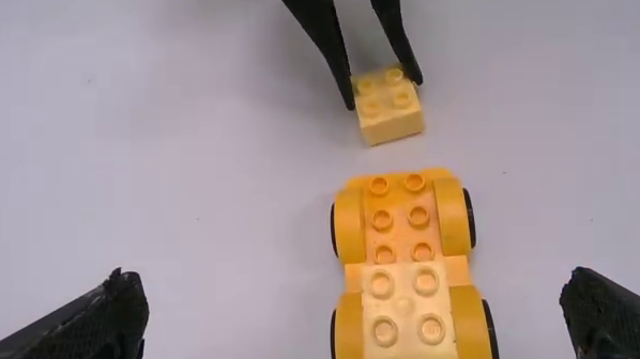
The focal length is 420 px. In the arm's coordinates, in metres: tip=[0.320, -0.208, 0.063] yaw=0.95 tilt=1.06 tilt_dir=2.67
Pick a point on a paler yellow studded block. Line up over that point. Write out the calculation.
Paler yellow studded block: at (409, 307)
Going straight down, the gripper lands at: (392, 336)
Gap right in the image ≈ 0.007 m
Gap up in the image ≈ 0.010 m
Image right, in the arm's axes = (cos(yaw), sin(yaw)) = (cos(0.95), sin(0.95)) = (0.582, 0.813)
Image up, in the arm's axes = (-sin(yaw), cos(yaw)) = (-0.813, 0.582)
Move = gap right × image right + gap up × image up = 0.007 × (0.582, 0.813) + 0.010 × (-0.813, 0.582) = (-0.004, 0.012) m
Target = tip + move = (0.320, -0.208) + (-0.004, 0.012) = (0.316, -0.196) m
Length of the move = √((-0.004)² + 0.012²) = 0.013 m
Lined up to begin with (within 0.02 m)? 0.013 < 0.02, so yes
